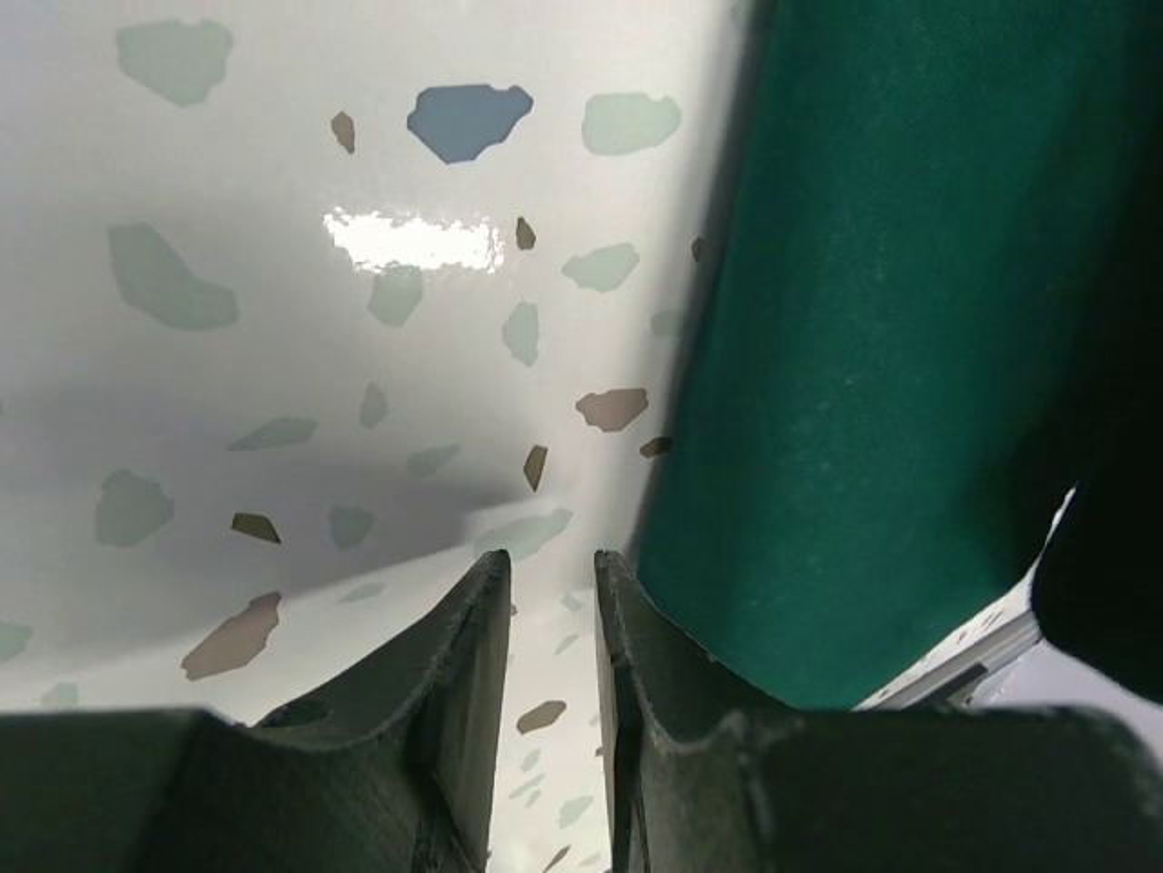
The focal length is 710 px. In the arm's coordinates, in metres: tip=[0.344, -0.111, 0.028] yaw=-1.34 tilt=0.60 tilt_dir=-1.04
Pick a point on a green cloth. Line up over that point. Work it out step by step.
Green cloth: pixel (911, 335)
Going straight down, the gripper lands at: (516, 513)
Offset right in the image: about 0.072 m
Offset up in the image: about 0.042 m
Image right, in the arm's axes = (cos(yaw), sin(yaw)) = (cos(-1.34), sin(-1.34)) = (0.229, -0.973)
Image up, in the arm's axes = (-sin(yaw), cos(yaw)) = (0.973, 0.229)
Move = offset right * image right + offset up * image up = 0.072 * (0.229, -0.973) + 0.042 * (0.973, 0.229) = (0.057, -0.060) m
Target = tip + move = (0.344, -0.111) + (0.057, -0.060) = (0.401, -0.171) m
Distance to move = sqrt(0.057^2 + (-0.060)^2) = 0.083 m
Lined up already (within 0.02 m)? 0.083 >= 0.02, so no
